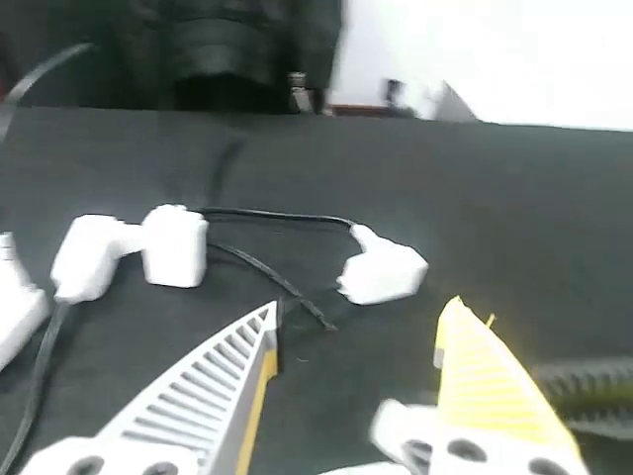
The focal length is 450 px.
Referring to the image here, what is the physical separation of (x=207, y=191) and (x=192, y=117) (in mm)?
112

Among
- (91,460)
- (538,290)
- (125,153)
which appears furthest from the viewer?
(125,153)

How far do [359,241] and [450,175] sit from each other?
5.33 inches

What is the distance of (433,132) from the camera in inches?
18.50

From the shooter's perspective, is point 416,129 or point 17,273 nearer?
point 17,273

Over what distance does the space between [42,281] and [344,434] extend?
8.16 inches

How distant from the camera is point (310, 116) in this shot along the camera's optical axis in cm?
46.4

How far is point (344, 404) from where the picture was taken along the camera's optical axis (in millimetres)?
252

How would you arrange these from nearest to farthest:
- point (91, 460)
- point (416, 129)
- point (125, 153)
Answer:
point (91, 460) < point (125, 153) < point (416, 129)

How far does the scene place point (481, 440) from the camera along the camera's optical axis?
0.243 ft

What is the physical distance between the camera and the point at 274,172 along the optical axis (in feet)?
1.281

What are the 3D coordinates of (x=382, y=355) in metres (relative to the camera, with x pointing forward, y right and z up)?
(0.276, 0.047, -0.076)

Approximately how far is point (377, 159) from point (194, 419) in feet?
1.197

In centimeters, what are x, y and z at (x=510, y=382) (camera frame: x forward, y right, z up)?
(9.1, 4.1, -3.0)

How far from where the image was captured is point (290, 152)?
414 millimetres

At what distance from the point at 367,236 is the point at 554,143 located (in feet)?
0.918

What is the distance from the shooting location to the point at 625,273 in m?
0.354

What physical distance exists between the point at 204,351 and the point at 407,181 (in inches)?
13.09

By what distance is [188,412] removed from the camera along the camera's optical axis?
8.5 centimetres

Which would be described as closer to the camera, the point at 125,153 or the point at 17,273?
the point at 17,273

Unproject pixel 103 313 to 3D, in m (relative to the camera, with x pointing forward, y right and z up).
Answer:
(0.275, -0.123, -0.049)

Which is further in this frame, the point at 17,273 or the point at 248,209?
the point at 248,209

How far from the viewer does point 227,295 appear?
29.4 centimetres
